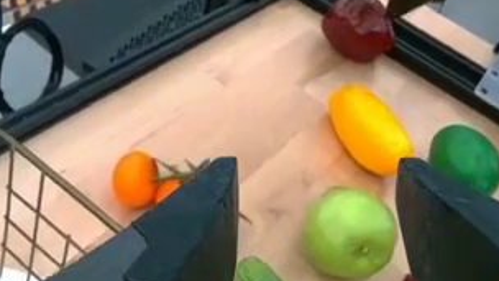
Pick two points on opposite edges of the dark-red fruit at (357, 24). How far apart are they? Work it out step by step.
Actual size: about 8.8 cm
Edge pixels: (335, 2), (385, 52)
Size in pixels = sqrt((385 - 335)^2 + (52 - 2)^2) = 71 px
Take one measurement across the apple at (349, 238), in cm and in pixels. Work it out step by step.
Actual size: about 6.7 cm
Edge pixels: (343, 276), (358, 190)
Size in pixels = sqrt((358 - 343)^2 + (276 - 190)^2) = 87 px
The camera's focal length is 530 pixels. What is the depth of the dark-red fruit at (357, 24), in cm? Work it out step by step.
Distance = focal length * actual size / size in pixels = 530 * 8.8 / 71 = 65.7 cm
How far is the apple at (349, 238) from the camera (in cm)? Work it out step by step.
Distance = focal length * actual size / size in pixels = 530 * 6.7 / 87 = 40.8 cm
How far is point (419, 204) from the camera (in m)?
0.092
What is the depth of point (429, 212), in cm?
8.7
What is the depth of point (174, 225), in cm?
7.4
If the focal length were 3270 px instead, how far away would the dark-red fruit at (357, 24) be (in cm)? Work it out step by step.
Distance = focal length * actual size / size in pixels = 3270 * 8.8 / 71 = 405.3 cm
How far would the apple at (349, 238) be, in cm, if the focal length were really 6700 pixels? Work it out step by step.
Distance = focal length * actual size / size in pixels = 6700 * 6.7 / 87 = 516.0 cm
